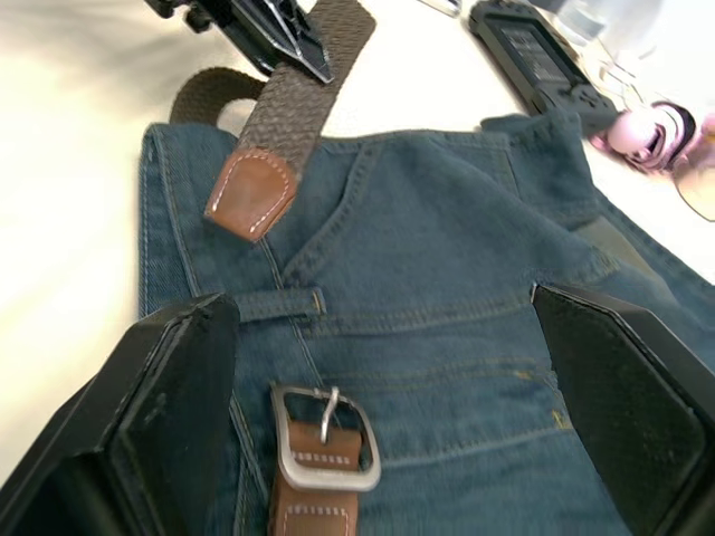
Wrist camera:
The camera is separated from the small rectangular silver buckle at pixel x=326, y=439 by 175 mm.
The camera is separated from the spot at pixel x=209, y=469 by 75 mm.
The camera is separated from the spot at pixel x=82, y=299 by 195 mm.
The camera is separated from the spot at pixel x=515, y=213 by 316 mm.
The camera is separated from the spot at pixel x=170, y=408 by 64 mm.
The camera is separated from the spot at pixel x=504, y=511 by 196 mm.
